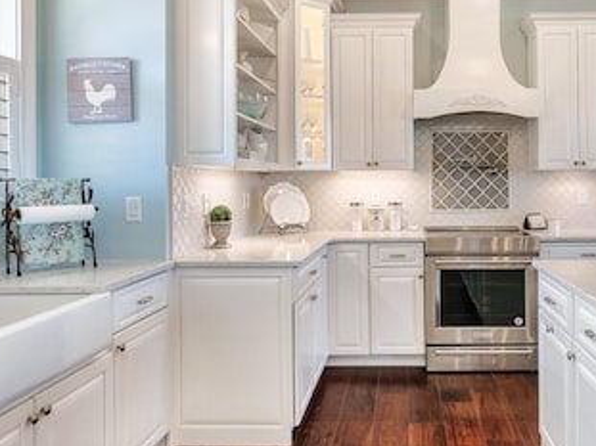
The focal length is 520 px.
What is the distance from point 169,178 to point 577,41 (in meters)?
3.02

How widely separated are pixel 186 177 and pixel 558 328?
204 centimetres

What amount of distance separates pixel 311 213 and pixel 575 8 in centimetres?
272

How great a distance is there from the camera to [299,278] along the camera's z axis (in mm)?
2773

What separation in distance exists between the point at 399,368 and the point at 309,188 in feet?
5.16

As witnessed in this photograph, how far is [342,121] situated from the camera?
12.7ft

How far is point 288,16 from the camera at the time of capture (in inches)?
144

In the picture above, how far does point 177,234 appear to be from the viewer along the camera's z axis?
2826 millimetres

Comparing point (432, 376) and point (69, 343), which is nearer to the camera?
point (69, 343)

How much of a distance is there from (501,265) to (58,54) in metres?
2.84

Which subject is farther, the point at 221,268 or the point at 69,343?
the point at 221,268

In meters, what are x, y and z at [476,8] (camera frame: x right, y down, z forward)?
(1.35, -1.63, 3.64)

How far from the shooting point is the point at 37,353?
1.65m

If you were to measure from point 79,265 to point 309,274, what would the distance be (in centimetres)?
112

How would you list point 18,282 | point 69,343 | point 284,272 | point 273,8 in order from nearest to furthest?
point 69,343 → point 18,282 → point 284,272 → point 273,8

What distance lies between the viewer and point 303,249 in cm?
302

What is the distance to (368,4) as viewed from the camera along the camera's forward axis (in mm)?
4170

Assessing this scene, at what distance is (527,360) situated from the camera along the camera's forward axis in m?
3.37

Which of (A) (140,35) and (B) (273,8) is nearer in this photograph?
(A) (140,35)

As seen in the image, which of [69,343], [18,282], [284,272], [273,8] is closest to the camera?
[69,343]

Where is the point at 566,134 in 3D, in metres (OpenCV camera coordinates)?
(2.03, -0.66, 3.57)

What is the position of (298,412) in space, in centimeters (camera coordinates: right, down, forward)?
(3, 95, 273)

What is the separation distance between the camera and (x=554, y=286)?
2.01 m
